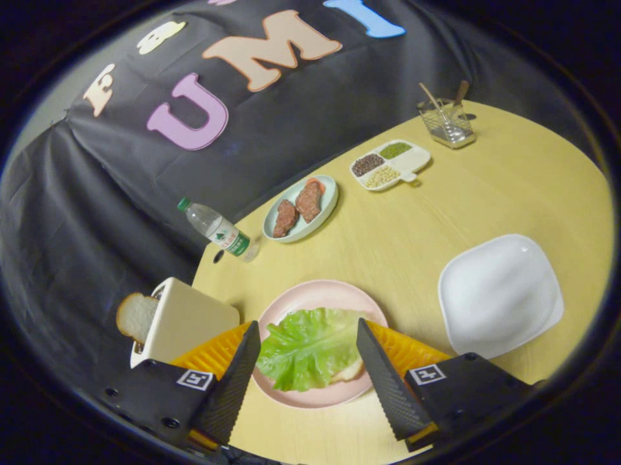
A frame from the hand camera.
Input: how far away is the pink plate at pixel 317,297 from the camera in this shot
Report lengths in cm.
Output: I'd estimate 28.4 centimeters.
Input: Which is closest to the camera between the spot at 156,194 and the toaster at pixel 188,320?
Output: That would be the toaster at pixel 188,320.
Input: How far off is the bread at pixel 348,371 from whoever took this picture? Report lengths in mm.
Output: Somewhere near 177 millimeters.
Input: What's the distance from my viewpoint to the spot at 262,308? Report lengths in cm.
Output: Looks like 36.1 centimeters.
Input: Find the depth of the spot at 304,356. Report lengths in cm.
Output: Depth: 21.1 centimeters.
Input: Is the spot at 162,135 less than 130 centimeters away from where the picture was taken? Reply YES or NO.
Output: YES.
